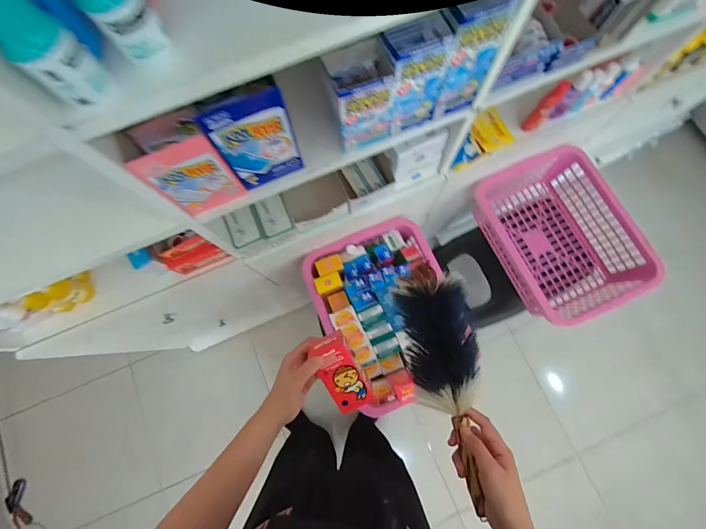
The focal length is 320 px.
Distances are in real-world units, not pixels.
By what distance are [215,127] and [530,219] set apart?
34.73 inches

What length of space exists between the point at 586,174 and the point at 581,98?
212 mm

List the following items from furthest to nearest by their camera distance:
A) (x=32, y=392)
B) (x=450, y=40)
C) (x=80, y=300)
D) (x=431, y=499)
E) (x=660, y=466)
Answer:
(x=660, y=466), (x=32, y=392), (x=431, y=499), (x=80, y=300), (x=450, y=40)

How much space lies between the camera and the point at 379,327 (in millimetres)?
750

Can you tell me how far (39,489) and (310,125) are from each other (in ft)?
5.649

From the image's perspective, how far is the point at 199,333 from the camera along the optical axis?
1.126 m

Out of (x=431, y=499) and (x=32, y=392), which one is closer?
(x=431, y=499)

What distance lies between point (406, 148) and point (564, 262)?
2.007 feet

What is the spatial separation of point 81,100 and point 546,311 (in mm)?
886

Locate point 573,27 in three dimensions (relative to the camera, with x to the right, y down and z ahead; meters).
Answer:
(0.354, -0.381, 0.511)

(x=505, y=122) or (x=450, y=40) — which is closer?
(x=450, y=40)

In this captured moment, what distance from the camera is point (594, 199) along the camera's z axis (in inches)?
32.85

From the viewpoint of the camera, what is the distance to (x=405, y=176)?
0.685 m

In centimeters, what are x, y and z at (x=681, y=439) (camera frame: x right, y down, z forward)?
(152.7, 81.3, 147.6)

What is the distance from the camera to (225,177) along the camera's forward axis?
0.431 metres

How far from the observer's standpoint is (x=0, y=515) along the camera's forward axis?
1.105 m

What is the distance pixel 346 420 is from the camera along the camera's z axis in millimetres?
1199

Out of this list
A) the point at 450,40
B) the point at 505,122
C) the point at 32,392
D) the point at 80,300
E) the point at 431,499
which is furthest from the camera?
the point at 32,392

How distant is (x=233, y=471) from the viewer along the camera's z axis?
1.230 feet

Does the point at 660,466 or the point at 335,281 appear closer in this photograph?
the point at 335,281

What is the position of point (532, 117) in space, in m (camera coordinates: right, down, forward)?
(0.393, -0.323, 0.696)

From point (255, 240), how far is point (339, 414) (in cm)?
86.0

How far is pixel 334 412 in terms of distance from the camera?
3.975ft
